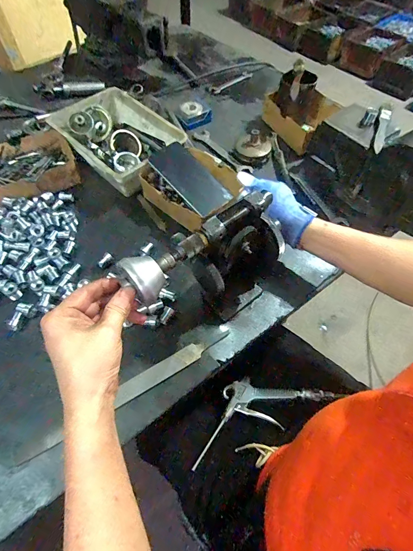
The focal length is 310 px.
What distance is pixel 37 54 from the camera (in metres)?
1.78

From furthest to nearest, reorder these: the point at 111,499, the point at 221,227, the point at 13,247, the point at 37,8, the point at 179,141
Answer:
1. the point at 37,8
2. the point at 179,141
3. the point at 13,247
4. the point at 221,227
5. the point at 111,499

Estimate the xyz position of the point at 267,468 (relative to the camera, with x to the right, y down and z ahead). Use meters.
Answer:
(0.088, 0.281, 0.450)

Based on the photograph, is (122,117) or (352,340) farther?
(352,340)

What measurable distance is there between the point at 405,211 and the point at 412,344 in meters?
0.72

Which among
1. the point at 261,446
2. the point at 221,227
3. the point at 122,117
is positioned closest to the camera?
the point at 221,227

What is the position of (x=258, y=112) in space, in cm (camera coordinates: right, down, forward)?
(13.1, -40.7, 78.8)

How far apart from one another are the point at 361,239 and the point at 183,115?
507mm

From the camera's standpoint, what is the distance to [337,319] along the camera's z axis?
1150mm

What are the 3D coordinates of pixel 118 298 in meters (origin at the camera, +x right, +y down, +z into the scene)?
(-0.083, 0.022, 0.293)

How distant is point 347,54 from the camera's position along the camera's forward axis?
2158mm

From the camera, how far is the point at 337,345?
3.656 ft

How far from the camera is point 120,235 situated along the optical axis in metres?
0.55

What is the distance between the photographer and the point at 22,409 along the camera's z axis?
395mm

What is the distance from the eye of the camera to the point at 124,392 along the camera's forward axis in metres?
0.40

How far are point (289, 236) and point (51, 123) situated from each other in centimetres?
51.3

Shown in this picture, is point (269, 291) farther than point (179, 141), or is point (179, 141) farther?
point (179, 141)

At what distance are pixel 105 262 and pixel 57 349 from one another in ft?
0.89

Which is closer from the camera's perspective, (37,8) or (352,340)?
(352,340)

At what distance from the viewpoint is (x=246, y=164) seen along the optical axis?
0.66 metres

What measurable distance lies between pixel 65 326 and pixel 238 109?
2.412 ft

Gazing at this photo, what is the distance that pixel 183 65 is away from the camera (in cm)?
88.5

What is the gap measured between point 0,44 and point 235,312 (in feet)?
6.93
